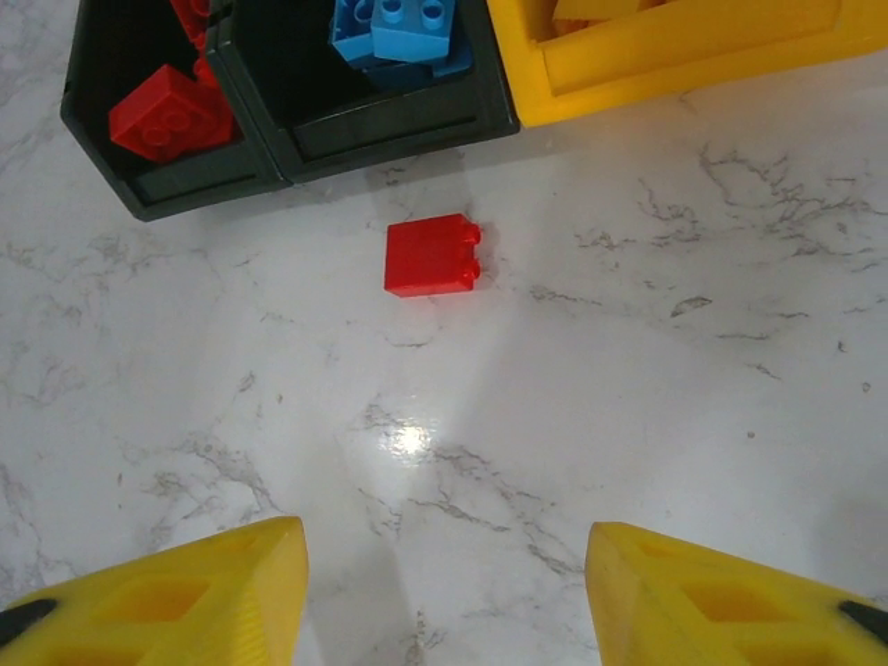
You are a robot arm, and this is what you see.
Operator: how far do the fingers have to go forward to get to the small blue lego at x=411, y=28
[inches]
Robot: 6.9 inches
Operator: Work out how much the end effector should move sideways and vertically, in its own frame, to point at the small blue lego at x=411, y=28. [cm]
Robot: Left 1.5 centimetres; up 9.3 centimetres
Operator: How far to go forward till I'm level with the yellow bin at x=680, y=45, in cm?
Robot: 14.0 centimetres
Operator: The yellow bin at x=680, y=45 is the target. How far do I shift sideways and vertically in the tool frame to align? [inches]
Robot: Right 3.1 inches; up 3.4 inches
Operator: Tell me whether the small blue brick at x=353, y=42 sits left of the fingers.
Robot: Yes
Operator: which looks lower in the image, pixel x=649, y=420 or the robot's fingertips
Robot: The robot's fingertips
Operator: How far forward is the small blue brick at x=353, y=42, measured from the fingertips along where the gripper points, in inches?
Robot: 8.0 inches
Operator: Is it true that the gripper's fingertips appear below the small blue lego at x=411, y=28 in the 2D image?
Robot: Yes
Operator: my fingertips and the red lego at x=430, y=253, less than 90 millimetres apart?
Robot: No
